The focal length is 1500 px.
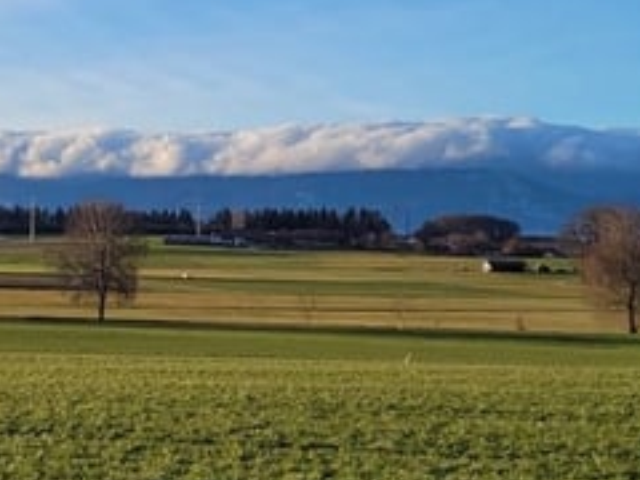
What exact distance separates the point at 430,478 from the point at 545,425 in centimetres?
537

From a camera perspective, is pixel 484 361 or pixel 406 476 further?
pixel 484 361

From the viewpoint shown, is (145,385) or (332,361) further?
(332,361)

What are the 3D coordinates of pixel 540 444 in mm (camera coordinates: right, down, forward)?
(2773, 2572, 19363)

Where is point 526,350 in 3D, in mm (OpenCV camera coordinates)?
(8217, 4393, 60799)

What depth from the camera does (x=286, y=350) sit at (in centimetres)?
5663

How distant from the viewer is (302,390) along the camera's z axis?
26.9 m

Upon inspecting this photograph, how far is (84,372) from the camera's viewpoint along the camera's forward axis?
112 ft

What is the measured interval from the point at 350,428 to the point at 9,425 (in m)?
4.68

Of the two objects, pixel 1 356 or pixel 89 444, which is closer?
pixel 89 444

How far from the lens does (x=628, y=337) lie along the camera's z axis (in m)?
75.9

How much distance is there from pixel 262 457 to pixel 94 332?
49.8 meters

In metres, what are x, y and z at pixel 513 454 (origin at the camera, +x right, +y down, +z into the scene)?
(2.32, 2.58, 18.45)

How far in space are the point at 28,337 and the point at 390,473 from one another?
46.6 meters

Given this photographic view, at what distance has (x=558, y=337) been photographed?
7318 centimetres

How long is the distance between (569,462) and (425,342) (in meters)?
46.8

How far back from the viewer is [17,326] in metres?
70.0

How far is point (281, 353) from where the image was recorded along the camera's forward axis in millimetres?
54554

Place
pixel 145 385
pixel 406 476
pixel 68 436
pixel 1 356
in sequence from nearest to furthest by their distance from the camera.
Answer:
1. pixel 406 476
2. pixel 68 436
3. pixel 145 385
4. pixel 1 356

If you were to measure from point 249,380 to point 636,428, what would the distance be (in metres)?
11.3

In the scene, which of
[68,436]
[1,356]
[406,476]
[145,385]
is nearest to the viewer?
[406,476]

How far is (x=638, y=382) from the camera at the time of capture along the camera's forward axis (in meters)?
32.4

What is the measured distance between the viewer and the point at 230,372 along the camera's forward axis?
35.2 meters
